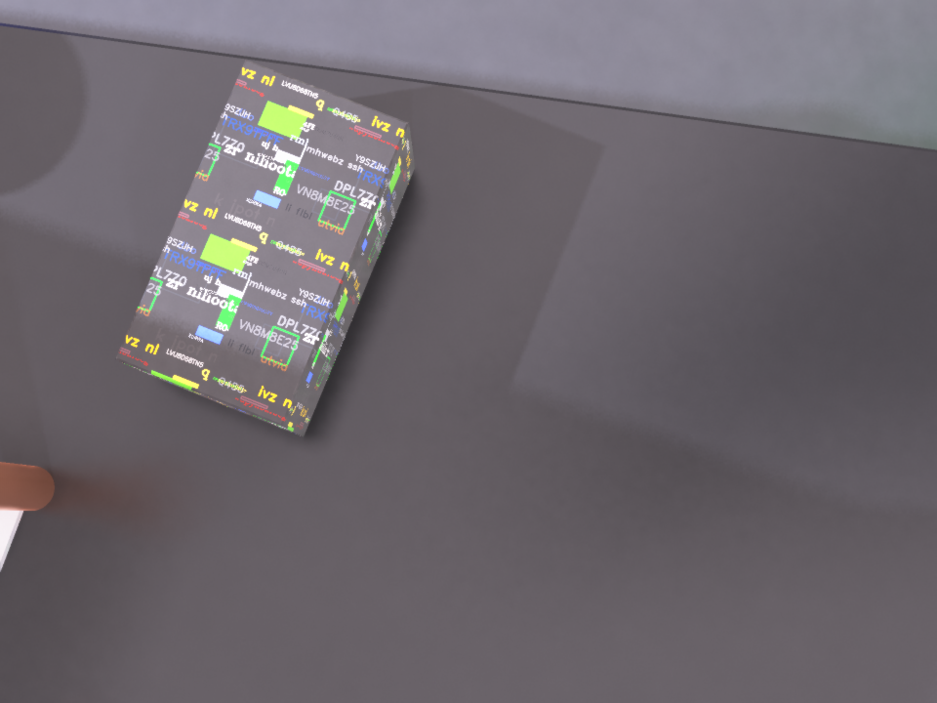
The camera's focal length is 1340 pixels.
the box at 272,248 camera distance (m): 0.519
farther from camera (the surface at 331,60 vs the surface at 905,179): surface at 331,60
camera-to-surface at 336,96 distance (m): 0.526
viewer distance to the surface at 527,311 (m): 0.586
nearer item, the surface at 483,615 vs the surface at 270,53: surface at 483,615
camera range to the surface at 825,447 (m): 0.579
